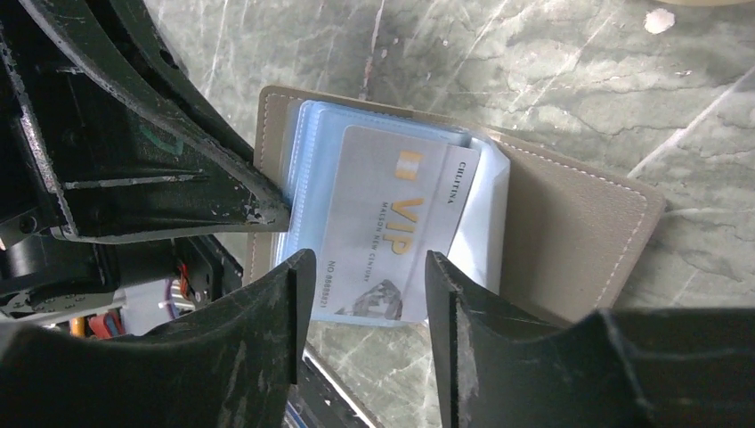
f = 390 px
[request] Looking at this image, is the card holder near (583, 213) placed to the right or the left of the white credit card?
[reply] right
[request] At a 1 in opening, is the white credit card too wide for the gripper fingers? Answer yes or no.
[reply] yes
